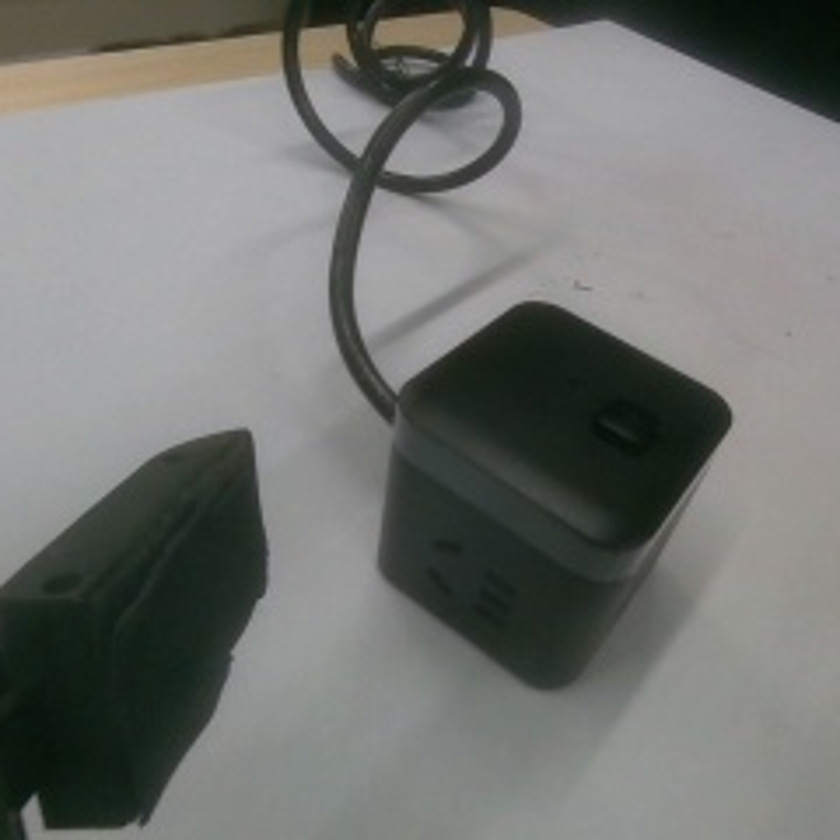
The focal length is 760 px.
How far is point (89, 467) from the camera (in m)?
0.199
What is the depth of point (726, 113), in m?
0.483
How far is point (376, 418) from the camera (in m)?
0.231
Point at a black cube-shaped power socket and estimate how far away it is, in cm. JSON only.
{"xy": [554, 474], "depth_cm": 14.7}
